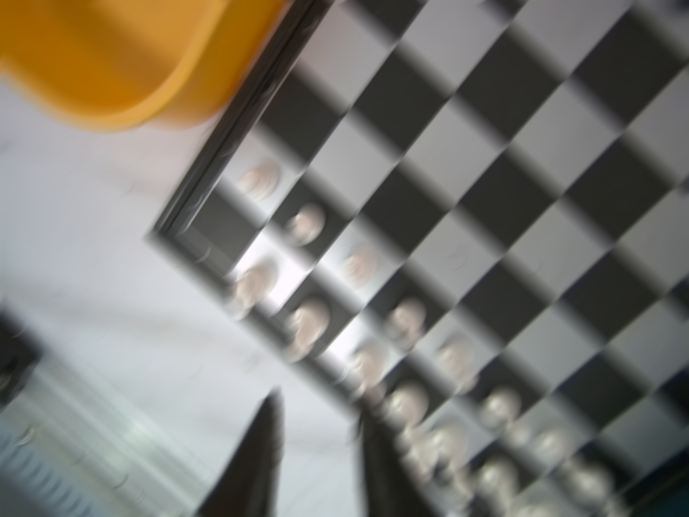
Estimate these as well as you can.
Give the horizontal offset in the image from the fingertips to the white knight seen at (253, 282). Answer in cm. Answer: left by 3.1 centimeters
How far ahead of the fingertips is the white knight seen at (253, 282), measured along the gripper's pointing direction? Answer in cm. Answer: about 6.8 centimeters
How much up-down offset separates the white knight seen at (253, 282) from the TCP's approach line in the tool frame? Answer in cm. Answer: up by 0.1 centimeters
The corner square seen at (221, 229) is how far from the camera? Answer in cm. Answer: about 16.8 centimeters
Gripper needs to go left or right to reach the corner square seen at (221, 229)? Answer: left
